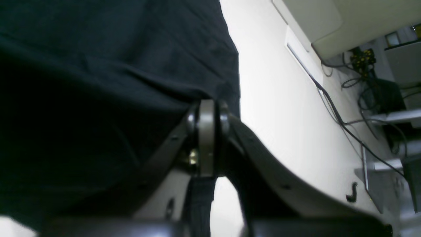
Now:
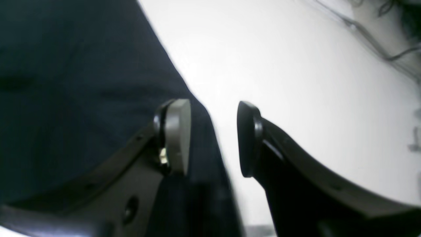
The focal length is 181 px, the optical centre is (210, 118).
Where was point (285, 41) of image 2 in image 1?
[276, 89]
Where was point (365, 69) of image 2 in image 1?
[326, 127]
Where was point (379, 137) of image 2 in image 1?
[329, 183]
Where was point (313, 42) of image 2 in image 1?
[295, 95]
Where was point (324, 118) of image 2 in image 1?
[295, 158]
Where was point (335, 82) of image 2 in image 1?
[305, 131]
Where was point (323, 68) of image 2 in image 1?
[299, 118]
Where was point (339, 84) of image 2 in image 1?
[308, 134]
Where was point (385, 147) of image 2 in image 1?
[333, 193]
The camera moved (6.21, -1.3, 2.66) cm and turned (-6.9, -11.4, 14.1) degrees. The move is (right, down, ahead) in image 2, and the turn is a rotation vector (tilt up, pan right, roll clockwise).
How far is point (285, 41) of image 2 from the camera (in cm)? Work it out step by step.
Match in image 1: (276, 89)
Lens distortion: small
Corrected for the turn = (276, 89) rotated by (6.9, 11.4, -14.1) degrees = (310, 40)
Shift in x = 310 − 285 = 25 px
Pixels from centre = 310 − 210 = 100 px
Depth = (focal length × move right − pixels from centre × move ahead) ÷ shift = (181 × 6.21 − 100 × 2.66) ÷ 25 = (1124.01 − 266) ÷ 25 = 858.01 ÷ 25 = 34.3 cm
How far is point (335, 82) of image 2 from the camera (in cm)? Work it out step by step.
Match in image 1: (305, 131)
Lens distortion: small
Corrected for the turn = (305, 131) rotated by (6.9, 11.4, -14.1) degrees = (355, 78)
Shift in x = 355 − 335 = 20 px
Pixels from centre = 355 − 210 = 145 px
Depth = (focal length × move right − pixels from centre × move ahead) ÷ shift = (181 × 6.21 − 145 × 2.66) ÷ 20 = (1124.01 − 385.7) ÷ 20 = 738.31 ÷ 20 = 36.9 cm
